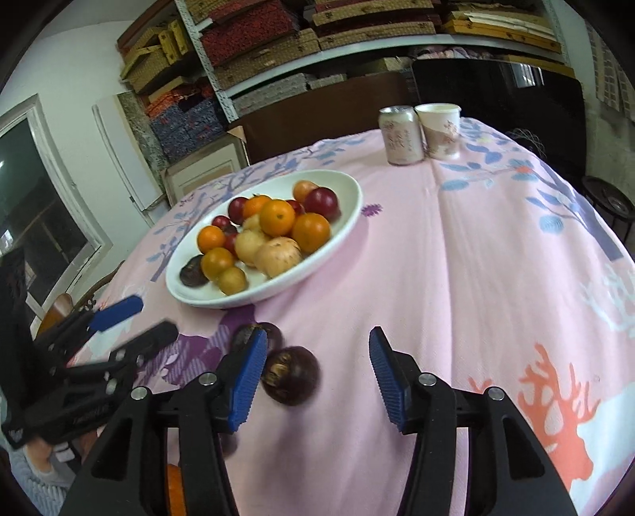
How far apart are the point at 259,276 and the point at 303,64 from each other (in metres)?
1.10

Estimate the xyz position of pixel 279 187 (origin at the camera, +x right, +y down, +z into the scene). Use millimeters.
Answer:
(-60, -131, 365)

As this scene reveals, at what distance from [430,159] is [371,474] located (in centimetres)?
39.9

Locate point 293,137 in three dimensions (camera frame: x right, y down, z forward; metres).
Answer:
(-0.123, -0.645, 1.050)

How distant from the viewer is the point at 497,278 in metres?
0.15

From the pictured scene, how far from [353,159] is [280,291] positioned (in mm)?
316

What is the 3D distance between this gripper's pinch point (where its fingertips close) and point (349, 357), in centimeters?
4.3

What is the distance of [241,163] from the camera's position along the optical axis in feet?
3.71

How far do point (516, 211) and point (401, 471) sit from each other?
24.5 centimetres

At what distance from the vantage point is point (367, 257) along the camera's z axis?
0.22 meters

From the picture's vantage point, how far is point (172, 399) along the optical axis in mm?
66

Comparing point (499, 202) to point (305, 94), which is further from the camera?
point (305, 94)

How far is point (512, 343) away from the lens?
0.12 m

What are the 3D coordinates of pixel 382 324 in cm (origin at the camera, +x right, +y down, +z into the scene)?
(4.6, 3.8, 16.9)

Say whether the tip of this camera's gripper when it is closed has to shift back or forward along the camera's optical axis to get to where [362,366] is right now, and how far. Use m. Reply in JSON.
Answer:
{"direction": "forward", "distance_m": 0.022}

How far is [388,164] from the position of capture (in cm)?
36.2

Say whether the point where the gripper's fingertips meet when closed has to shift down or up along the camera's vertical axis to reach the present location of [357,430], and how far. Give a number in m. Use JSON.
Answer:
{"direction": "down", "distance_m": 0.056}

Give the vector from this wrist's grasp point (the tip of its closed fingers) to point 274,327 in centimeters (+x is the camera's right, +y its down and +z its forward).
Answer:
(-3.5, 0.6, 5.1)

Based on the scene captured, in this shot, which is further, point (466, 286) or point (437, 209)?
point (437, 209)

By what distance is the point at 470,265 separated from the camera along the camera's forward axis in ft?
0.56

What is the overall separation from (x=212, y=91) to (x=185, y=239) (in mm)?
1307

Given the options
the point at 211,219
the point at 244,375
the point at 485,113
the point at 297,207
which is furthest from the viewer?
the point at 485,113

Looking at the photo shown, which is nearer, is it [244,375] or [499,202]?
[244,375]

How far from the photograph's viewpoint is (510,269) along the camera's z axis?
0.491 feet

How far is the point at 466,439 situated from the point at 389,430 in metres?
0.05

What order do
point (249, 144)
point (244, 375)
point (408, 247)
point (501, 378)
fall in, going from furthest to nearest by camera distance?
1. point (249, 144)
2. point (408, 247)
3. point (501, 378)
4. point (244, 375)

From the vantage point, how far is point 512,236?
0.548ft
